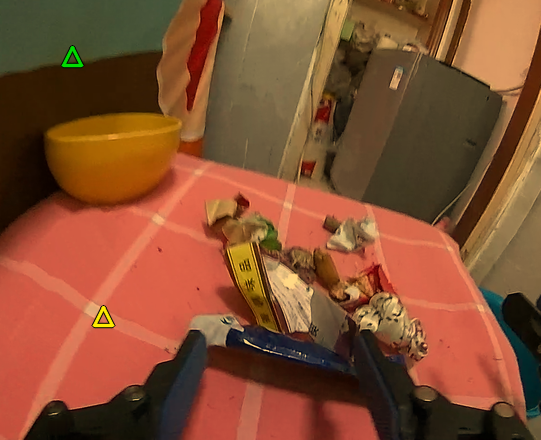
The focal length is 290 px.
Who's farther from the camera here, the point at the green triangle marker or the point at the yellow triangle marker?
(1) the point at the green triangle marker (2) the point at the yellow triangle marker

1

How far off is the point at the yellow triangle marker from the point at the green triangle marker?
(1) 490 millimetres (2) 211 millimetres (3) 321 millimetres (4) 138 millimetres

2

